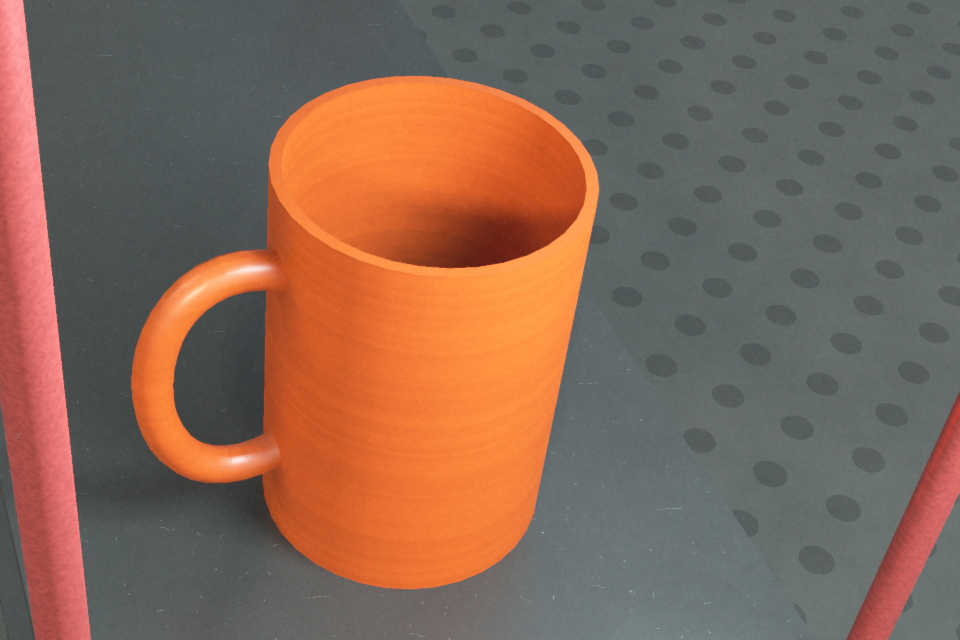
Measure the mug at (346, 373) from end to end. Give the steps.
Actual size ≈ 13.2 cm
Edge pixels: (309, 557), (407, 76)
Size in the image = √((407 − 309)² + (557 − 76)²) = 491 px
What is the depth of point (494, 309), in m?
0.345
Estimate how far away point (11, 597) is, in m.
0.722
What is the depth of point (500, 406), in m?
0.371
